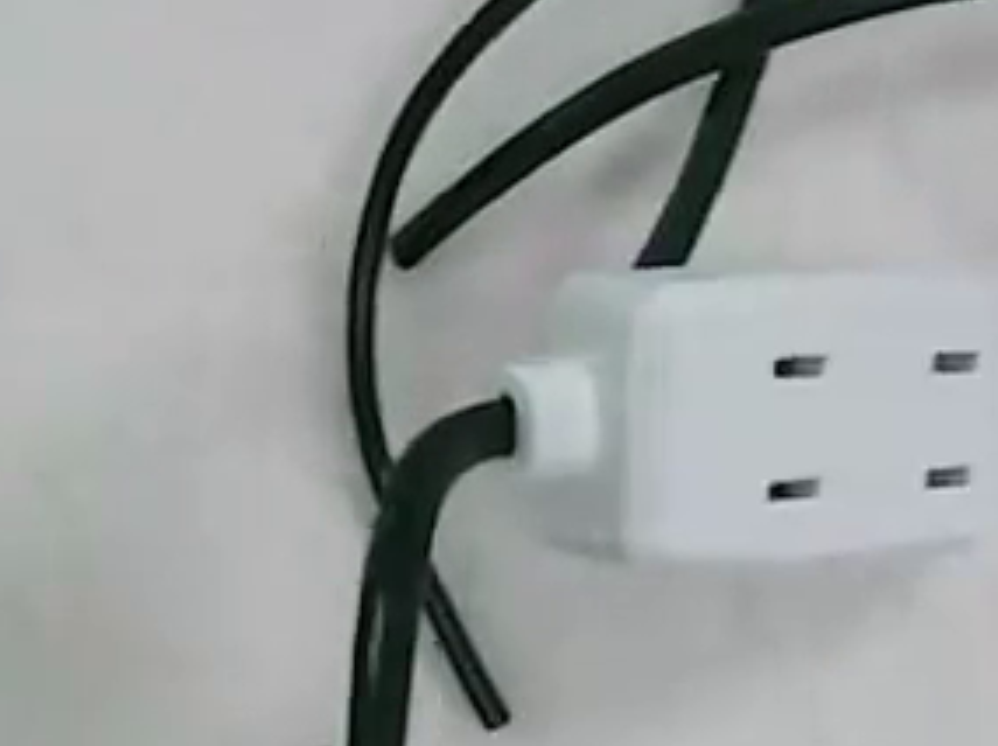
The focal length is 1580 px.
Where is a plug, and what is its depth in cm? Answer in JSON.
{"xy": [705, 415], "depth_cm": 15.4}
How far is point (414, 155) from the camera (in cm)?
19.1
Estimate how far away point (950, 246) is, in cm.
17.9
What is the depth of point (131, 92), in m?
0.20
